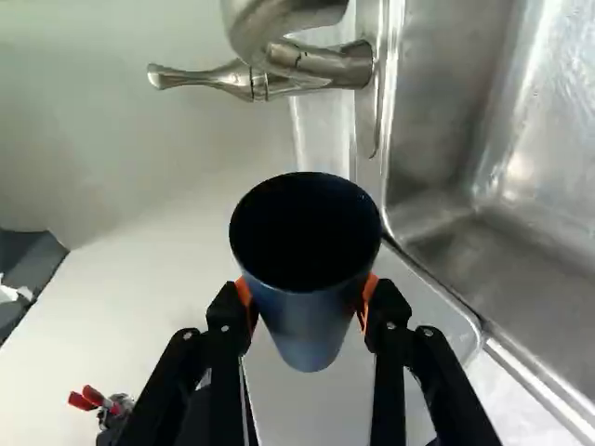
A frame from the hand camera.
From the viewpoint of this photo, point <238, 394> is 9.3 centimetres away.
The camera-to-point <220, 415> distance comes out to 8.4 centimetres.
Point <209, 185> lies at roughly 40.9 centimetres from the camera.
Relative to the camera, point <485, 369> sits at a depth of 28.8 centimetres.
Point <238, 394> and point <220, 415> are 1.0 centimetres apart.
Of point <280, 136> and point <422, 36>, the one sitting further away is point <280, 136>.
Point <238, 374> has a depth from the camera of 10.1 centimetres.
